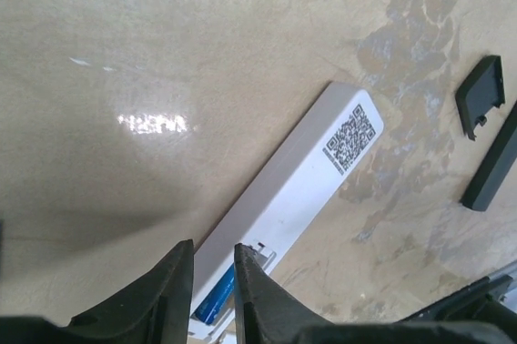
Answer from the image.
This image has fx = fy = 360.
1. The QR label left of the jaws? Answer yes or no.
no
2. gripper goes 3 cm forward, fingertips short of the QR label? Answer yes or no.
yes
